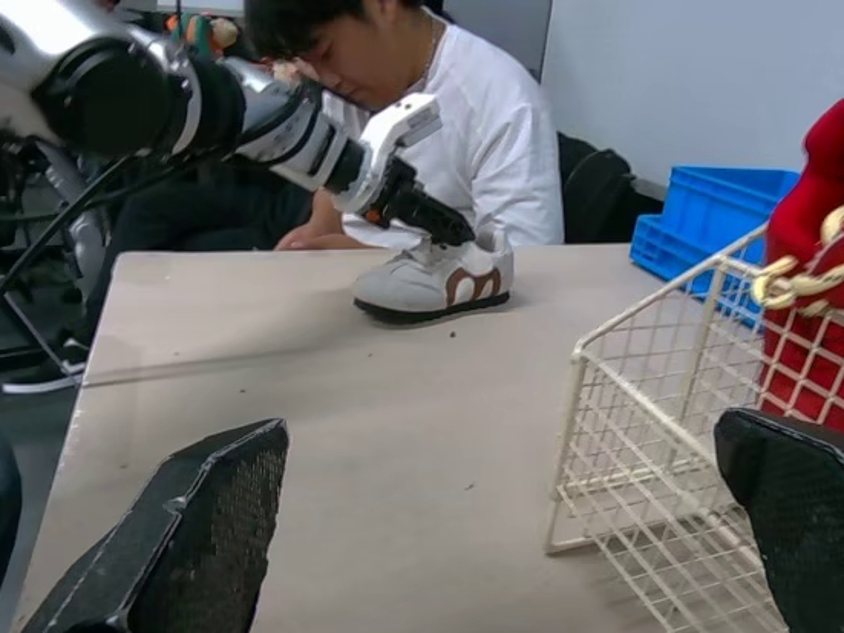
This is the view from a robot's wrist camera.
Query: Is the white sneaker at (431, 282) narrow enough to grasp if the fingers open to 2 in?
Result: no
Query: Which way does the white sneaker at (431, 282) need to move relative to the camera to reach the white shirt at (489, 164), farther or closer?
Result: farther
Query: The white shirt at (489, 164) is the goal: which vertical direction on screen gets the white sneaker at (431, 282) there?
Result: up
